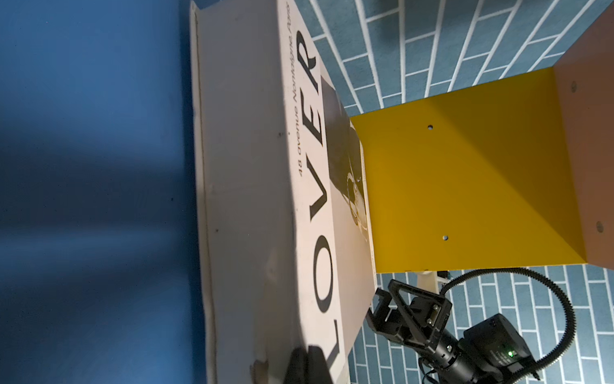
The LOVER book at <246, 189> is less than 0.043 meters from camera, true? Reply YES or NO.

NO

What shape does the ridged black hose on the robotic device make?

It bends around in a wide curved arc.

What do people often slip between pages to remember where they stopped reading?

A bookmark

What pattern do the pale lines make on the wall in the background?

A brick-like tile grid

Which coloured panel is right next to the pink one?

The yellow panel is right next to the pink one.

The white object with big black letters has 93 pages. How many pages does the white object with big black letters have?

It has 93 pages.

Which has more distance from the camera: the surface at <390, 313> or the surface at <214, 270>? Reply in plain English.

It's the surface at <390, 313>.

